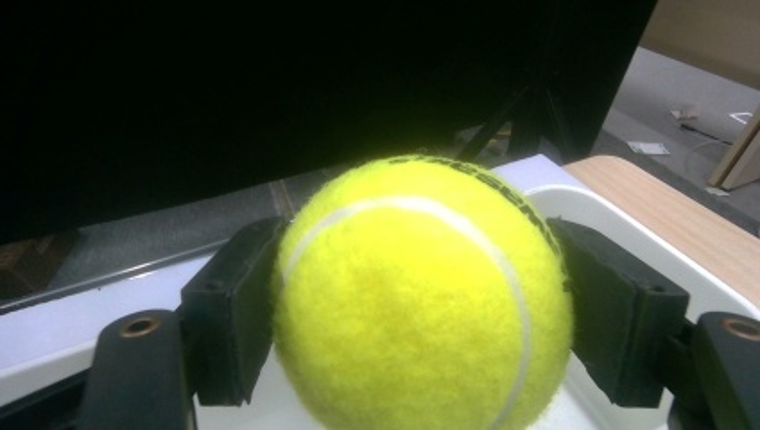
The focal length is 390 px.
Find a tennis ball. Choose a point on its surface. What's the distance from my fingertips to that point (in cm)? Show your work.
Where the fingertips would meet: at (410, 237), depth ≈ 11.2 cm
Tennis ball: at (423, 321), depth ≈ 6.5 cm
Forward = object depth - fingertip depth = 6.5 - 11.2 = -4.7 cm
Right of the fingertips ≈ -0.1 cm
Down from the fingertips ≈ 1.1 cm
Distance = √(forward² + right² + down²) = √((-4.7)² + (-0.1)² + 1.1²) = 4.8 cm
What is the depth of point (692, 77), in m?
2.06
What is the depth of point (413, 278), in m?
0.07
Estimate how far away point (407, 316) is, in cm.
6.6
